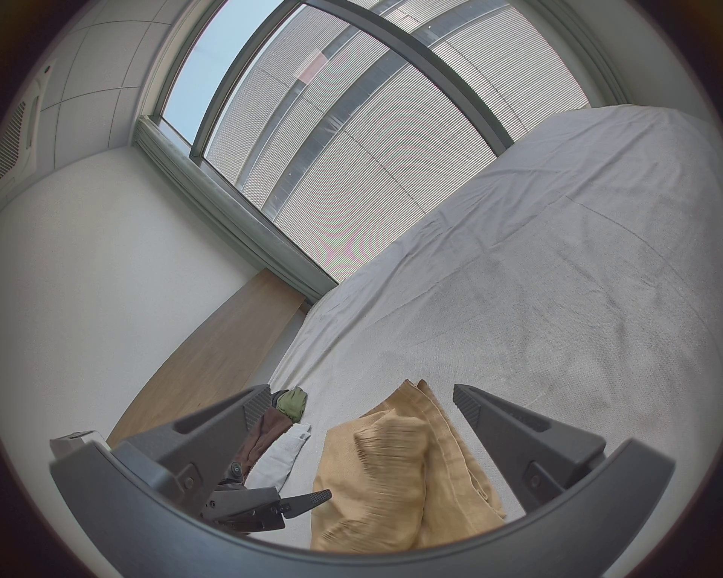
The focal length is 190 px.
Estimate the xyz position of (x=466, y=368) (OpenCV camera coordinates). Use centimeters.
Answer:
(14.4, 10.8, 23.6)

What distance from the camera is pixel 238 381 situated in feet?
2.777

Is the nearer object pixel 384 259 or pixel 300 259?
pixel 384 259

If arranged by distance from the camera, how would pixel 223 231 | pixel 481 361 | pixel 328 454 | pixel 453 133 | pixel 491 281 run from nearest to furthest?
pixel 481 361 → pixel 328 454 → pixel 491 281 → pixel 453 133 → pixel 223 231

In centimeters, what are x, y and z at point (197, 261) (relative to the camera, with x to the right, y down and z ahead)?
(-110.2, -18.7, 107.8)

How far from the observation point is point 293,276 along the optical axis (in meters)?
1.368

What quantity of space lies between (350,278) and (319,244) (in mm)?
345

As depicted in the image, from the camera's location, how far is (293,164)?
3.536 ft

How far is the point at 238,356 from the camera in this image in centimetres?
91.9

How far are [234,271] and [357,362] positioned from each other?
1.245 m

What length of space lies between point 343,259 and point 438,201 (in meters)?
0.711

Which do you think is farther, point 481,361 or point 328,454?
point 328,454

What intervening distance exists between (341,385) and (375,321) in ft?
0.632

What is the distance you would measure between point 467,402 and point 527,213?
1.489 ft

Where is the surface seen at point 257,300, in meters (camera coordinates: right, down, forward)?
(-0.683, 0.076, 1.199)

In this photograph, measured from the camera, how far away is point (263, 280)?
4.320ft

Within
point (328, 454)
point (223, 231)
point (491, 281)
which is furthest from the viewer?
point (223, 231)

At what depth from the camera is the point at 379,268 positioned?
2.849ft

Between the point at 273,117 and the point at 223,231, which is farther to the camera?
the point at 223,231

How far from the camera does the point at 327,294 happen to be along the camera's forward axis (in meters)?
1.352

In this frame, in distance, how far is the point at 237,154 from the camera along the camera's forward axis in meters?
1.102

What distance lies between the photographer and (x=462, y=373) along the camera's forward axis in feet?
0.770

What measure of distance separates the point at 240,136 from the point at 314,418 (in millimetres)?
1692
